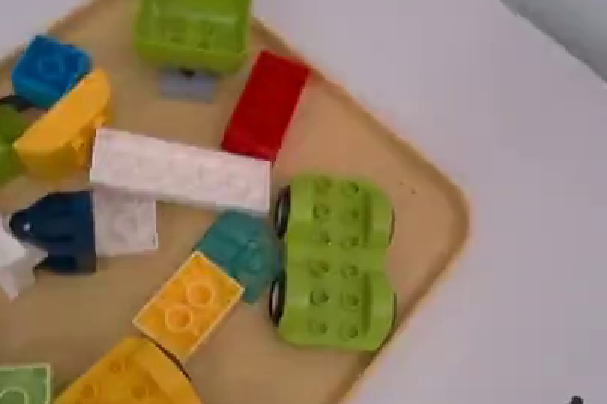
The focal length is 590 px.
The width of the teal block at <239, 251> is 1.7 inches.
The camera depth at the pale green block at <12, 401> is 10.2 inches.
In the real world, the longest dimension of the yellow brick is about 1.9 inches.
The width across the yellow brick works out to 1.3 inches.
From the camera's viewpoint, the closer of the yellow brick and the wooden tray is the yellow brick.
The teal block at <239, 251> appears at a camera distance of 12.3 inches.
